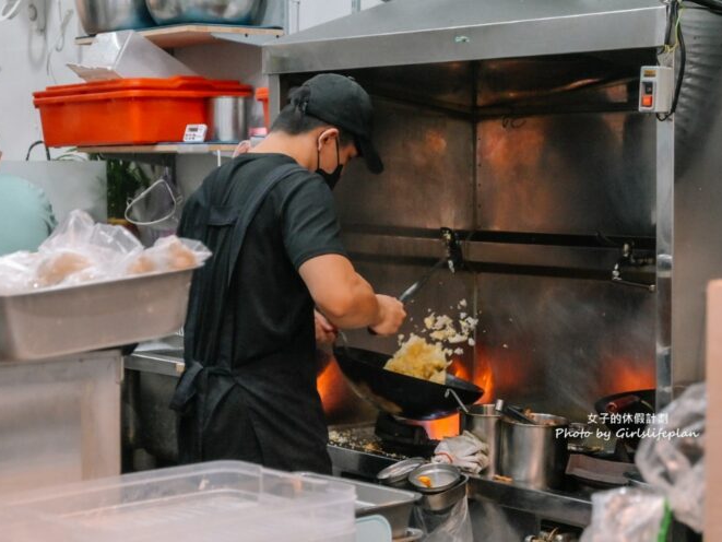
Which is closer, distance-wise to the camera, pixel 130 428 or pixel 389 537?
pixel 389 537

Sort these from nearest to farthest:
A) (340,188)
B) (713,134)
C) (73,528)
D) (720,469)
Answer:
(720,469) → (73,528) → (713,134) → (340,188)

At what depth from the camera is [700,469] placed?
3.53ft

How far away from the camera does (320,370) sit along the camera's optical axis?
3360 millimetres

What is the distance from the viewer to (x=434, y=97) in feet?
11.8

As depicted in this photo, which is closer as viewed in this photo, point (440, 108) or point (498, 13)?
point (498, 13)

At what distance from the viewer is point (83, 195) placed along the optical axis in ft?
15.0

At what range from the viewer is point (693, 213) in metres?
2.46

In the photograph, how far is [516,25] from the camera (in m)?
2.56

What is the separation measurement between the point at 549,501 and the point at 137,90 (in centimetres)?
222

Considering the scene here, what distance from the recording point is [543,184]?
3656mm

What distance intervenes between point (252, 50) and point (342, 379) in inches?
60.6

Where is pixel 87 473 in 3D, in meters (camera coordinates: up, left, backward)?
(-0.30, 0.41, -1.56)

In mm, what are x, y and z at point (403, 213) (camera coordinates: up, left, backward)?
(192, -143, -3511)

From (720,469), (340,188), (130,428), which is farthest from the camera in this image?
(130,428)

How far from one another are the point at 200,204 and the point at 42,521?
1.48 meters

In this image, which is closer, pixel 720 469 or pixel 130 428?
pixel 720 469

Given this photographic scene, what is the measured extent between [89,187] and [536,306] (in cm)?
209

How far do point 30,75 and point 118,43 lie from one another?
1.50m

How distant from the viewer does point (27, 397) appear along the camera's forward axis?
1482 mm

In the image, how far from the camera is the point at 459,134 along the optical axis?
12.3ft

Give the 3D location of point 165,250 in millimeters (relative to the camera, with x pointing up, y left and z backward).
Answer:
(28, 267, -1426)

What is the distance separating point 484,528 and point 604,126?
1430mm
